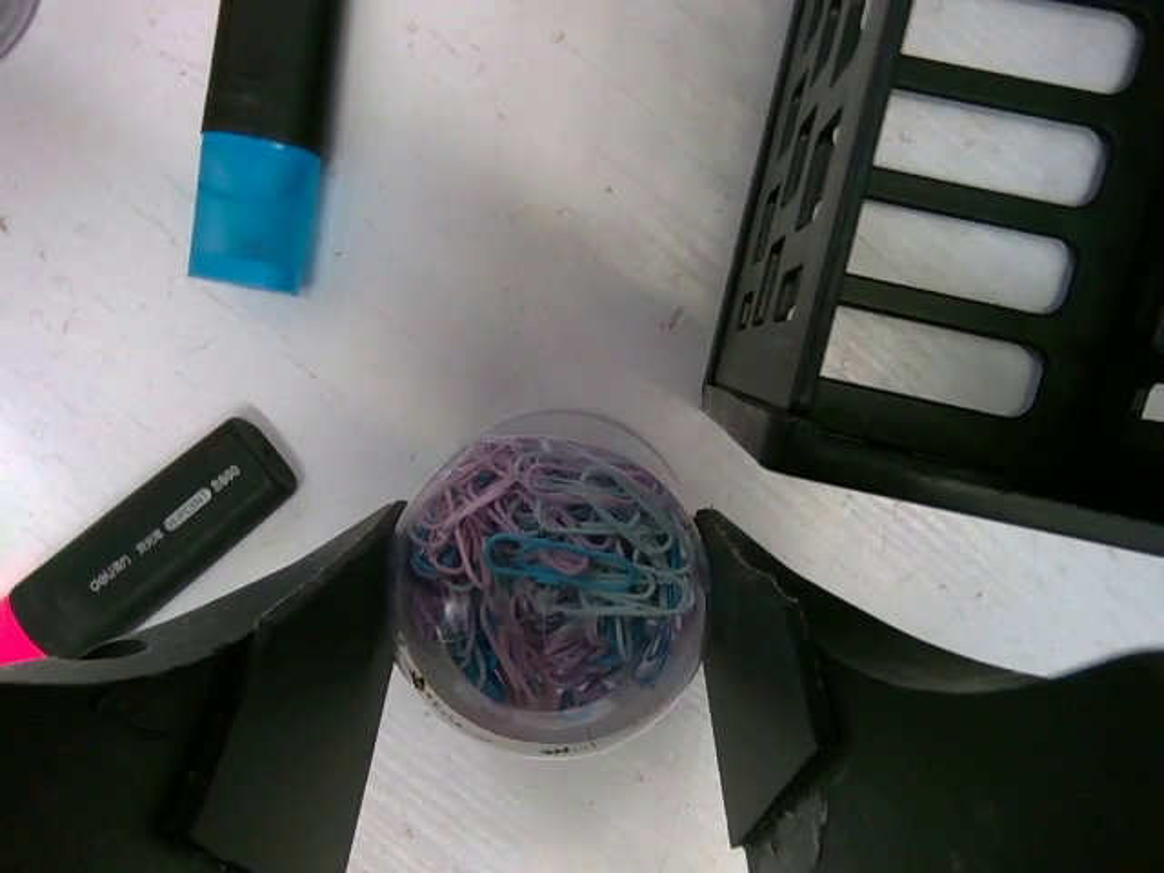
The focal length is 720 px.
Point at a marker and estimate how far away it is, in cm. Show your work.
Position in the image: (277, 46)
Edges: (203, 133), (324, 147)
Span in the image = √((324 - 203)² + (147 - 133)²) = 122 px
Real span ≈ 2.5 cm
Depth = focal length × real span / span in the image = 720 × 2.5 / 122 = 14.8 cm
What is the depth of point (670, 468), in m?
0.171
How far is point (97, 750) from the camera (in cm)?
5.3
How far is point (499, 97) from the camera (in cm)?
16.2
